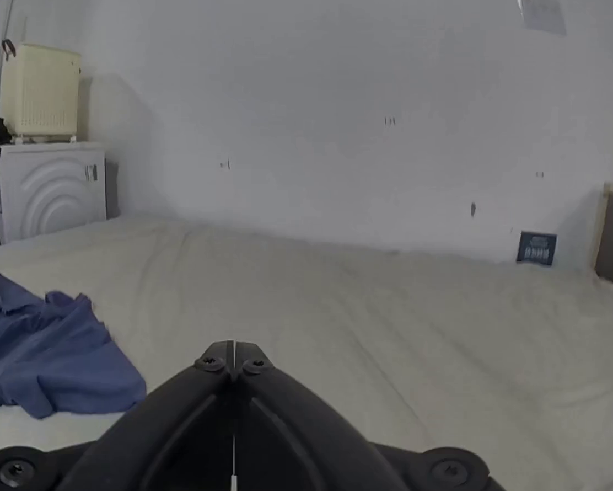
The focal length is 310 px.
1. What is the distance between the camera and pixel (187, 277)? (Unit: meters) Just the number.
0.695
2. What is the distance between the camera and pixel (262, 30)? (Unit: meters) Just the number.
1.038
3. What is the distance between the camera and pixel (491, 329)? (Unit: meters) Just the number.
0.574
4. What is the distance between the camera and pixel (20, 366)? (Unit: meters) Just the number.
0.274
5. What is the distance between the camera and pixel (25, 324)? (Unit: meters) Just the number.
0.379
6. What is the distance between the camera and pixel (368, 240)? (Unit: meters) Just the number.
1.168
